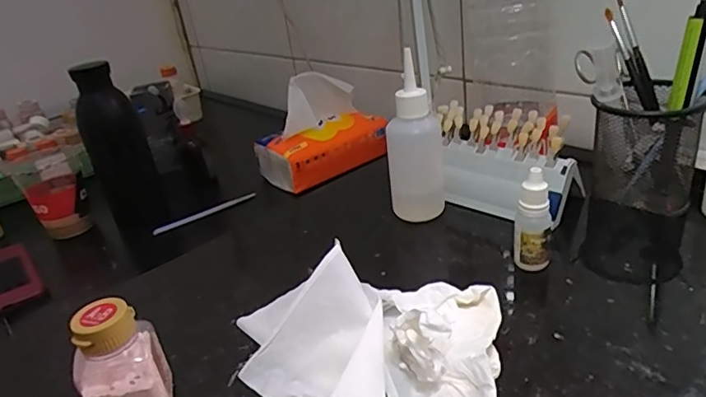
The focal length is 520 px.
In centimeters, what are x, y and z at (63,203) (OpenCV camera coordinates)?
(-38.8, 0.6, 69.6)

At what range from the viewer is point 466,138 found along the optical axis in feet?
1.603

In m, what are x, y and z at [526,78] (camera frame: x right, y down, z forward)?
(0.177, -0.122, 0.529)

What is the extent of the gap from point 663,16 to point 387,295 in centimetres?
42.6

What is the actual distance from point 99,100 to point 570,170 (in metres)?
0.586

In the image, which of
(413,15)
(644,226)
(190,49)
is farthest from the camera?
(190,49)

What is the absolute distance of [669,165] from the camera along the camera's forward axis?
0.438 meters

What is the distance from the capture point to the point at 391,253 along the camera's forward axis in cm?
49.1

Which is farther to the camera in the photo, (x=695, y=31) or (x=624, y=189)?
(x=624, y=189)

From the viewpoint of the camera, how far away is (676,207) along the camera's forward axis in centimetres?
44.8

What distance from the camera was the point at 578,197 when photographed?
1.484 feet

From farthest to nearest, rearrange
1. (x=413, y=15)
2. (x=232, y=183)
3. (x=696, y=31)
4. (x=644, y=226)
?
(x=232, y=183)
(x=413, y=15)
(x=644, y=226)
(x=696, y=31)

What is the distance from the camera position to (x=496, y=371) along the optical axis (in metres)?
0.296

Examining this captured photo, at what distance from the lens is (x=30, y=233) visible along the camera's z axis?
0.716 meters

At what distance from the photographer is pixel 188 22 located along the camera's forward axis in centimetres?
124.9

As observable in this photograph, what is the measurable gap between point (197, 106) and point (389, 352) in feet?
2.992

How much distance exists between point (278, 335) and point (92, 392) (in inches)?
4.18

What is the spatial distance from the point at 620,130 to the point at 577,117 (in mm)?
98

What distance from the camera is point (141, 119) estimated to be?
0.762 m

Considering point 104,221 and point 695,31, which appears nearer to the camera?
point 695,31

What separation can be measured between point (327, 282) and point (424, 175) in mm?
160

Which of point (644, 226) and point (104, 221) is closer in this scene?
point (644, 226)

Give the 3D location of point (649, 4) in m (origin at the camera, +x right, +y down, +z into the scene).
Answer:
(0.301, -0.196, 0.526)
